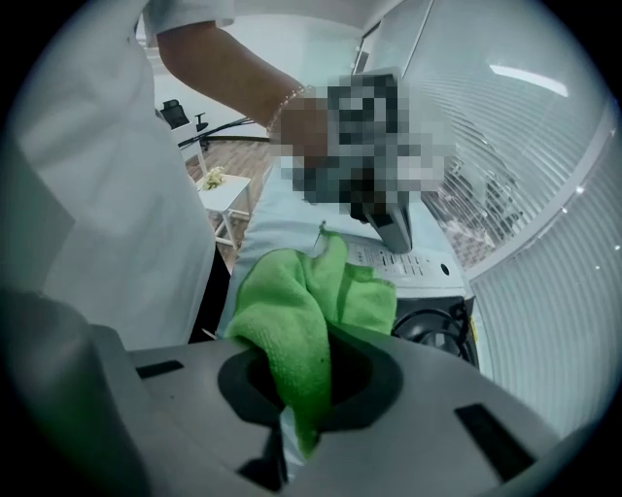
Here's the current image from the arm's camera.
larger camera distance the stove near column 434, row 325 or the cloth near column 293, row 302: The stove.
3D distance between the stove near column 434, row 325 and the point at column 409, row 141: 192 mm.
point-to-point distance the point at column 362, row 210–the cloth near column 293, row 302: 121 mm.
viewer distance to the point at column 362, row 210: 156 mm.
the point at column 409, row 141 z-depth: 83 mm.
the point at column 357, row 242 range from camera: 177 mm.
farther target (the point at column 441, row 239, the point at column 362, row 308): The point at column 441, row 239.
